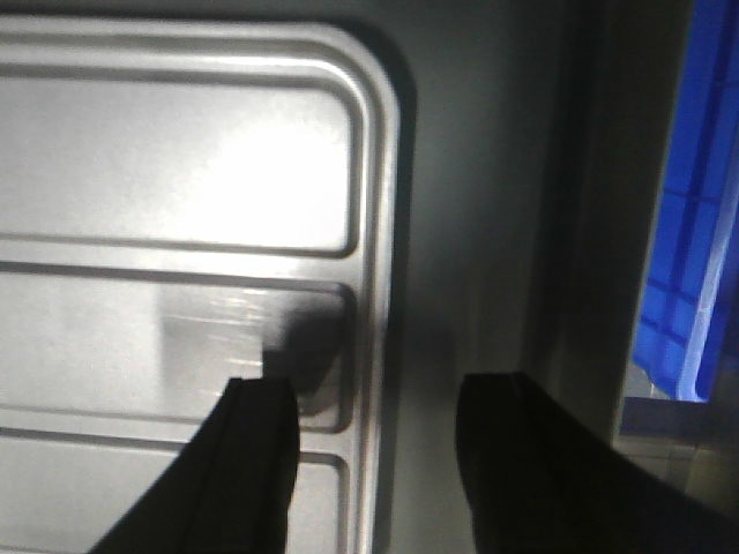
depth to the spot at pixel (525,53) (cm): 11.4
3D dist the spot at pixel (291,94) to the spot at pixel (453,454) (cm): 9.2
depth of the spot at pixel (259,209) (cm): 12.3
